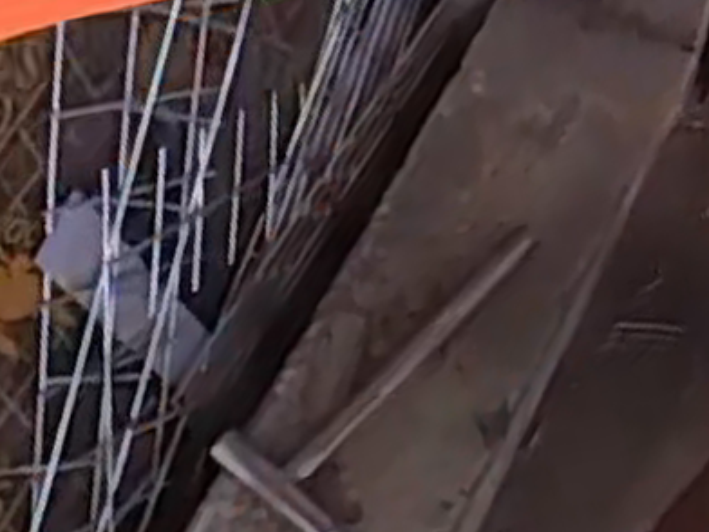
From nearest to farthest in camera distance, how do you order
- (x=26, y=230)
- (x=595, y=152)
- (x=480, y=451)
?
(x=26, y=230)
(x=480, y=451)
(x=595, y=152)

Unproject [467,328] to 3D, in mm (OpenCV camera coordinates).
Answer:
(71, 39, 861)

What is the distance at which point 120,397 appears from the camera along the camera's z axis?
0.883m

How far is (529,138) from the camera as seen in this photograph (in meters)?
0.944

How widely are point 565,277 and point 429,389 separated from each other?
129 mm

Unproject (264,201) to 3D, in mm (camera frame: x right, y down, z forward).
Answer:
(-61, -44, 947)

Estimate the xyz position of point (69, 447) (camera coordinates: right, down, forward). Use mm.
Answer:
(-171, 109, 845)

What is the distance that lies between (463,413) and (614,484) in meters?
0.135

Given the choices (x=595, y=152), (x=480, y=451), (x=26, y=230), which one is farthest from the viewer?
(x=595, y=152)

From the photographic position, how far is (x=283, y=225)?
0.961 m

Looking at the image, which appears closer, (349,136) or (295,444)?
(295,444)

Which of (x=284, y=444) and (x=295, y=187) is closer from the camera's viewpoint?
(x=284, y=444)

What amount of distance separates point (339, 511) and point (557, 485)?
177mm

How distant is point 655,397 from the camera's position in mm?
949

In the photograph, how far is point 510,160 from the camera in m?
0.935

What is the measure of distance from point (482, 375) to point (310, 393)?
4.31 inches

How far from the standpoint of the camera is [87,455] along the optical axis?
863mm

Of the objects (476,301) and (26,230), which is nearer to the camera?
(26,230)

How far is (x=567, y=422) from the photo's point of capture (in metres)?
0.944

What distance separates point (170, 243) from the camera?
33.04 inches

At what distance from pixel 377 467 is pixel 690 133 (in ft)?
1.259

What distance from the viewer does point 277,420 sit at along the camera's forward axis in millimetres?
870

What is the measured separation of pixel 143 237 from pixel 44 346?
0.085 m
